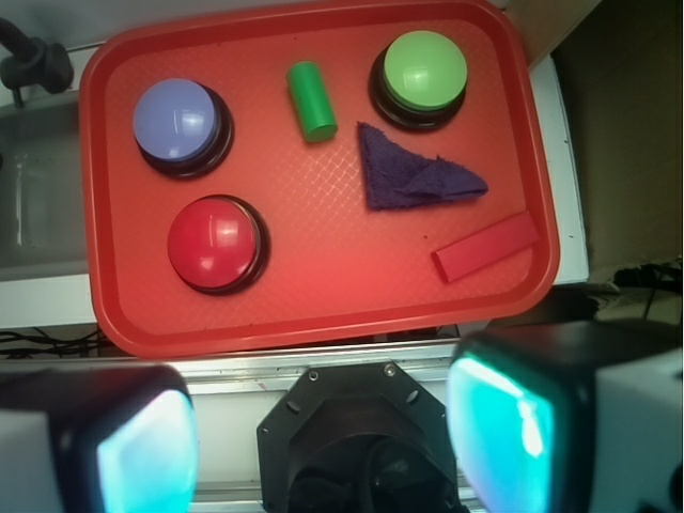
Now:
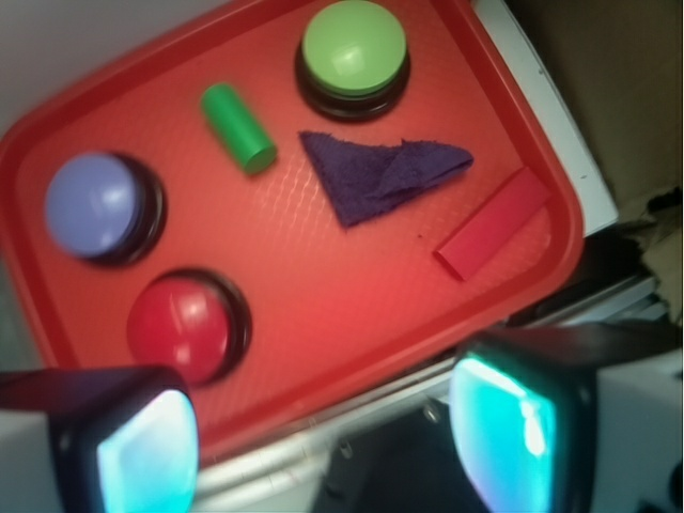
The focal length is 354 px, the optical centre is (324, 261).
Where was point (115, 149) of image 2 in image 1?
[204, 84]
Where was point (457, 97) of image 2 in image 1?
[492, 138]
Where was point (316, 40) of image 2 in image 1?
[396, 54]
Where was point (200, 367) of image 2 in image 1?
[217, 278]
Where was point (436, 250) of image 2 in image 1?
[435, 251]
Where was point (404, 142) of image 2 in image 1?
[438, 158]
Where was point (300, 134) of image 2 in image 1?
[359, 124]
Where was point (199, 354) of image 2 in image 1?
[220, 268]
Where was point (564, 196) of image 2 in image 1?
[549, 243]
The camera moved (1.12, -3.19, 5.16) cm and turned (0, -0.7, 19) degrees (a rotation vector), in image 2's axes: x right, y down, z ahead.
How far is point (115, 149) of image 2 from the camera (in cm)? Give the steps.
Same point in image 1: (204, 84)
Lens distortion: too large to triangulate
Depth by eye ≈ 27.6 cm
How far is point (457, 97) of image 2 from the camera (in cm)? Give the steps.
Same point in image 1: (492, 138)
Lens distortion: small
Corrected for the turn = (492, 138) rotated by (0, 0.7, -19) degrees = (448, 88)
Parallax in x = 448 - 457 = -9 px, too small to triangulate
Depth by eye ≈ 26.6 cm
